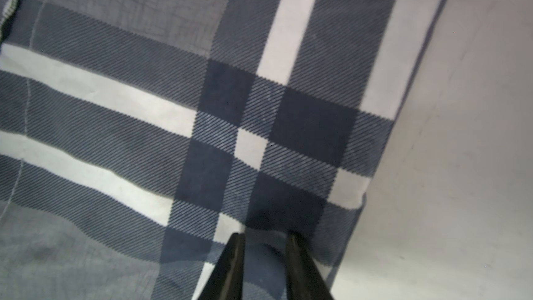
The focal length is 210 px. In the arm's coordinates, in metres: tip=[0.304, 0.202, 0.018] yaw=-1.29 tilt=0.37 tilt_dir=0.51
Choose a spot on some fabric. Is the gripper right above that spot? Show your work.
Fabric: pixel (204, 72)
Where the gripper would land: (260, 235)
Offset right in the picture ≈ -0.026 m
Offset up in the picture ≈ 0.073 m
Picture right, in the arm's axes = (cos(yaw), sin(yaw)) = (cos(-1.29), sin(-1.29)) = (0.277, -0.961)
Picture up, in the arm's axes = (-sin(yaw), cos(yaw)) = (0.961, 0.277)
Move = offset right · picture right + offset up · picture up = -0.026 · (0.277, -0.961) + 0.073 · (0.961, 0.277) = (0.063, 0.045) m
Goal = tip + move = (0.304, 0.202) + (0.063, 0.045) = (0.367, 0.247) m
Distance to move = √(0.063² + 0.045²) = 0.077 m
Lined up (within 0.02 m)? 0.077 ≥ 0.02, so no
